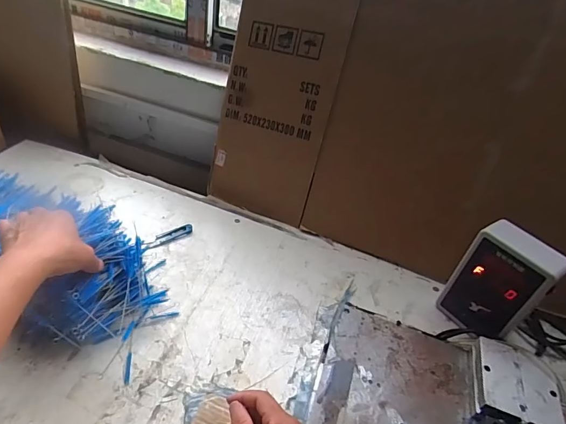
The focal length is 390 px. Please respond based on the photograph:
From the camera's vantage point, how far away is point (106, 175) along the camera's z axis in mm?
848

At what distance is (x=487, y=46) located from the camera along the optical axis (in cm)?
67.9

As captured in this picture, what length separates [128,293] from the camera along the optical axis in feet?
1.773

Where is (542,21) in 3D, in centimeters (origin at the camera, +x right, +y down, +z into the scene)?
(38.8, -28.7, 62.0)

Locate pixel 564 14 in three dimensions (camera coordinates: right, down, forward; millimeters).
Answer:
(406, -288, 602)

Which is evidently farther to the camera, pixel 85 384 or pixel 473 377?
pixel 473 377

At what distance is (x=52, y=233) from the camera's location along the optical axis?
0.420 metres

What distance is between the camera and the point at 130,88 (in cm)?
87.7

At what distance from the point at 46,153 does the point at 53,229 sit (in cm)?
53.7

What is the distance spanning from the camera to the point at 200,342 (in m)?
0.569

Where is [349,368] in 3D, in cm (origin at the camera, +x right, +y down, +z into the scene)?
(9.3, 22.5, 56.9)

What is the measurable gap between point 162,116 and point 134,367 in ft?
1.936

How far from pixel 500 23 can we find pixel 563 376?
22.51 inches

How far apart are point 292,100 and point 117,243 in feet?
1.379

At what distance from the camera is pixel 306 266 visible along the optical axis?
0.728m

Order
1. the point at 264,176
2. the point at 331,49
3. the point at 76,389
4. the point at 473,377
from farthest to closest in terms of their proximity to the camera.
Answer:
the point at 264,176, the point at 331,49, the point at 473,377, the point at 76,389

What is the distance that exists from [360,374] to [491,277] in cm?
24.3

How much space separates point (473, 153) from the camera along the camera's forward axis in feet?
2.237

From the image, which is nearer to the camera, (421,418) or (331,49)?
(421,418)

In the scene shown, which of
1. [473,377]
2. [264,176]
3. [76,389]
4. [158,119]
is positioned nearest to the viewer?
[76,389]

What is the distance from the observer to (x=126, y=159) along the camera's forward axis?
1007mm

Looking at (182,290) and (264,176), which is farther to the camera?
(264,176)

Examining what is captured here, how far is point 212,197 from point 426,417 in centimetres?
55.4
